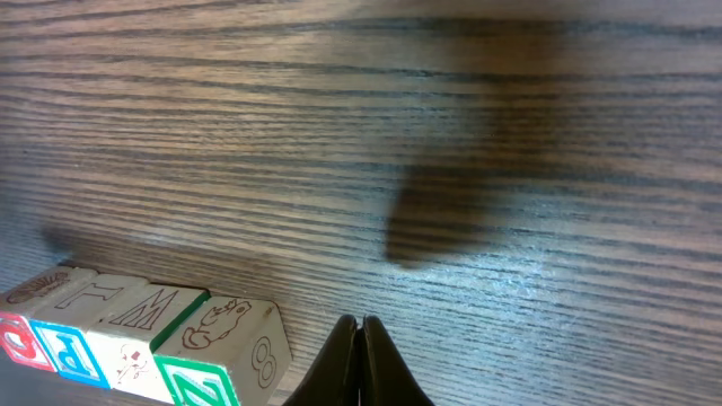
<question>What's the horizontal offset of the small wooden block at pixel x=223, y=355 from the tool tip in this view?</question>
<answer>left by 41 millimeters</answer>
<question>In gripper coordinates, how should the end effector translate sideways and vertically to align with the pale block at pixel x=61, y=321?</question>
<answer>left by 107 millimeters and down by 23 millimeters</answer>
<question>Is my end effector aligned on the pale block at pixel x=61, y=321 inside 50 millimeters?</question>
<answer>no</answer>
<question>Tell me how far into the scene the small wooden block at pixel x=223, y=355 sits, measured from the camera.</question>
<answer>approx. 112 millimeters</answer>
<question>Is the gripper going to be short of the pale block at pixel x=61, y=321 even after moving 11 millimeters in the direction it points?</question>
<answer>yes</answer>
